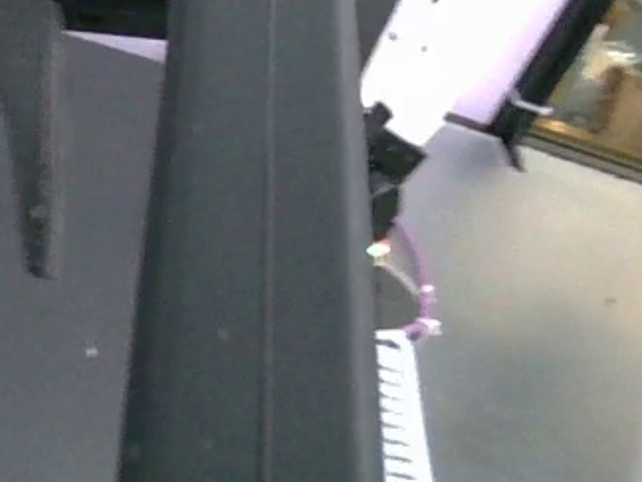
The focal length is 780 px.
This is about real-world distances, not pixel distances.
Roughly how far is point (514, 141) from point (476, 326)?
0.970 ft

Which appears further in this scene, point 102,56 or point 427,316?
point 102,56

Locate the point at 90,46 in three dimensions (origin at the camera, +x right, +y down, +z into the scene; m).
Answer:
(-0.200, -0.168, 0.655)

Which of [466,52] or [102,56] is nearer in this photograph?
[466,52]

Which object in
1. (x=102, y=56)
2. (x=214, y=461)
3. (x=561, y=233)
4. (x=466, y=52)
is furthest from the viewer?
(x=561, y=233)

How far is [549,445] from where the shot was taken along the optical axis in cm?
51.8

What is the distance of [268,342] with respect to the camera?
0.05m

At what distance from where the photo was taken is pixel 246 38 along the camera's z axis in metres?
0.07

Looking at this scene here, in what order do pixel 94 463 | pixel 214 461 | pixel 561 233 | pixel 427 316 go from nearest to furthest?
pixel 214 461 < pixel 94 463 < pixel 427 316 < pixel 561 233

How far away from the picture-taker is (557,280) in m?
0.67

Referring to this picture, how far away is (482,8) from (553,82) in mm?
410

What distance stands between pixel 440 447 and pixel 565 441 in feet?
0.33

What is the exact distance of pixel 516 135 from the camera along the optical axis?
2.657 feet

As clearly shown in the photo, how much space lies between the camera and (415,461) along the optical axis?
0.46m

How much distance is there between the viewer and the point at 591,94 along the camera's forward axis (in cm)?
309.5

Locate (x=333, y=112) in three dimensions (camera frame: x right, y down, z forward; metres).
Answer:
(0.001, -0.011, 0.065)

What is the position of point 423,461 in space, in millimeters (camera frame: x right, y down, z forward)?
(59, 128, 466)

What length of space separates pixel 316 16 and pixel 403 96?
0.35 metres

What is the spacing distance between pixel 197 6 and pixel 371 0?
11.5 centimetres

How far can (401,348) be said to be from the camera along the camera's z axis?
52.9 cm

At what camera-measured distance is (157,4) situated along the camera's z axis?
20.8 cm

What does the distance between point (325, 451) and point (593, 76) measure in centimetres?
324.1

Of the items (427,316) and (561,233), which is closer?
(427,316)
